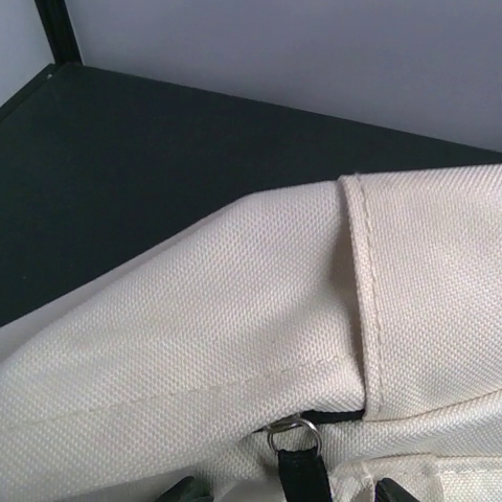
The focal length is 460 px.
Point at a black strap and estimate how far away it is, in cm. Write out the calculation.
Location: (302, 471)
Endpoints: (280, 478), (326, 473)
Size in the image = sqrt((326 - 280)^2 + (478 - 473)^2) = 46 px
Real size: about 1.1 cm
Depth = focal length * real size / size in the image = 460 * 1.1 / 46 = 11.0 cm
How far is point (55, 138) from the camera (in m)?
0.566
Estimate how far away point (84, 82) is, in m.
0.643
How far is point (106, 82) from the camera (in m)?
0.647
